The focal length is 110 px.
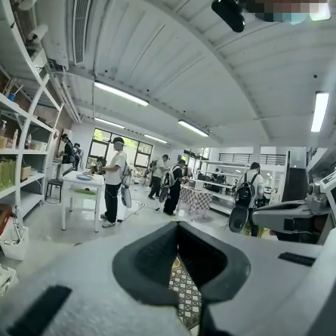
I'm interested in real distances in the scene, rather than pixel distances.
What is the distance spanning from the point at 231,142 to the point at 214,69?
3.278 m

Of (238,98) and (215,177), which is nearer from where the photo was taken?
(238,98)

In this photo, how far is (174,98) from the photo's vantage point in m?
2.544

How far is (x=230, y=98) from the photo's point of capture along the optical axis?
199.3 centimetres

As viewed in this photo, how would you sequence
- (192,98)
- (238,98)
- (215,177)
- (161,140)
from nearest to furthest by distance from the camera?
(238,98)
(192,98)
(215,177)
(161,140)

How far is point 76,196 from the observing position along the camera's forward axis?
54.50 inches

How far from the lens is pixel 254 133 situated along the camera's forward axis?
292.3cm

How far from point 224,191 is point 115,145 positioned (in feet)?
14.329

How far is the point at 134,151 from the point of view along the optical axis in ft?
16.825

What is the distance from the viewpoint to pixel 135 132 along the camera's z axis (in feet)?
16.310

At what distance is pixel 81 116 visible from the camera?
4308 mm

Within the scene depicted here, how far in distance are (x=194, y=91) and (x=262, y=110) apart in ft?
5.347

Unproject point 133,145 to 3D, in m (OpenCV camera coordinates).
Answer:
(-1.562, -1.034, 5.087)

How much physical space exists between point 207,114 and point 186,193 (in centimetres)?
233.8

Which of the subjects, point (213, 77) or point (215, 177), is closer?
point (213, 77)

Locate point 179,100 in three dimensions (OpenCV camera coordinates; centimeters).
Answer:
(26.8, -168.8, 259.4)

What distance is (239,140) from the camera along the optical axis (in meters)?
3.820

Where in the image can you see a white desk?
(90, 184)
